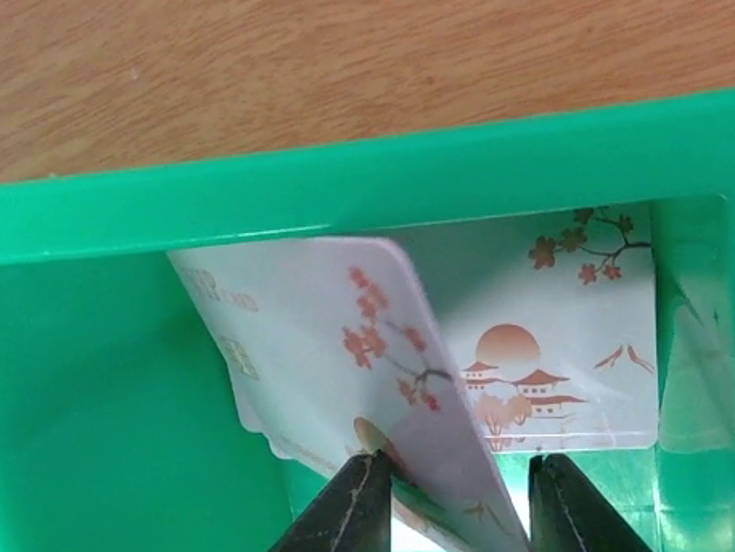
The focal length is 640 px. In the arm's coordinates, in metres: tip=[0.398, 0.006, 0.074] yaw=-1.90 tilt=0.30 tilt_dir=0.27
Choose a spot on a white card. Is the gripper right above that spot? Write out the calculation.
White card: pixel (322, 324)
Where the gripper would land: (459, 486)
Gap right in the picture: about -0.020 m
Gap up in the picture: about 0.025 m
Picture right, in the arm's axes = (cos(yaw), sin(yaw)) = (cos(-1.90), sin(-1.90)) = (-0.323, -0.946)
Picture up, in the arm's axes = (-sin(yaw), cos(yaw)) = (0.946, -0.323)
Move = gap right * picture right + gap up * picture up = -0.020 * (-0.323, -0.946) + 0.025 * (0.946, -0.323) = (0.030, 0.011) m
Target = tip + move = (0.398, 0.006) + (0.030, 0.011) = (0.428, 0.017) m
Distance to move = sqrt(0.030^2 + 0.011^2) = 0.032 m
Lined up (within 0.02 m)? 0.032 >= 0.02, so no
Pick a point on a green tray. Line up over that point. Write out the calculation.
Green tray: pixel (111, 496)
Where the gripper would land: (459, 486)
Gap right in the picture: about -0.060 m
Gap up in the picture: about -0.008 m
Picture right, in the arm's axes = (cos(yaw), sin(yaw)) = (cos(-1.90), sin(-1.90)) = (-0.323, -0.946)
Picture up, in the arm's axes = (-sin(yaw), cos(yaw)) = (0.946, -0.323)
Move = gap right * picture right + gap up * picture up = -0.060 * (-0.323, -0.946) + (-0.008) * (0.946, -0.323) = (0.012, 0.059) m
Target = tip + move = (0.398, 0.006) + (0.012, 0.059) = (0.410, 0.065) m
Distance to move = sqrt(0.012^2 + 0.059^2) = 0.060 m
Lined up before moving (within 0.02 m)? 0.060 >= 0.02, so no
